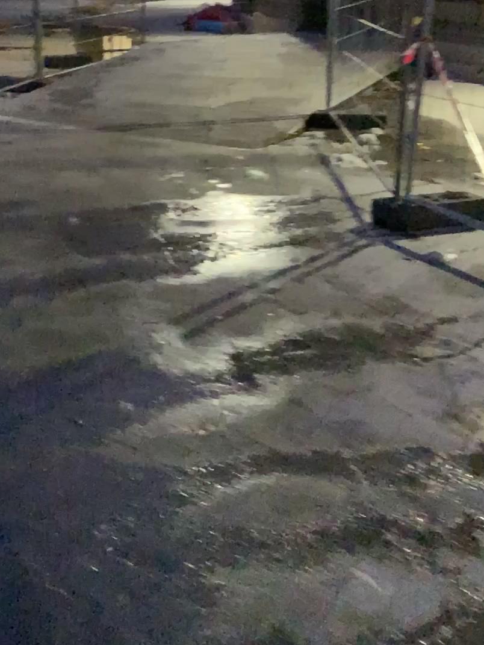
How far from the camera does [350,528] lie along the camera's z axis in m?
2.68

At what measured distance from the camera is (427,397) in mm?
3435

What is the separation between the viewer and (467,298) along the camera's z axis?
4.36 metres

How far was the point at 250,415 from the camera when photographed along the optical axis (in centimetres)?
326

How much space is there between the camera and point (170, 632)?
7.34 ft

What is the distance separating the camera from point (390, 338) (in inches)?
154

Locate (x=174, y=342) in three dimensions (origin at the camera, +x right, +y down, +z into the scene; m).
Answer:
(-0.27, 0.08, 3.79)

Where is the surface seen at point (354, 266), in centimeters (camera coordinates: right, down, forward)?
(55, -27, 470)

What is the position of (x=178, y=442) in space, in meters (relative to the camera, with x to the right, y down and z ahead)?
(-0.20, 0.37, 3.06)

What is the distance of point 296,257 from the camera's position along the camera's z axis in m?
4.80

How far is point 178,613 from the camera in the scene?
2.30m

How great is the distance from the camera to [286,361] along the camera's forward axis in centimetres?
368
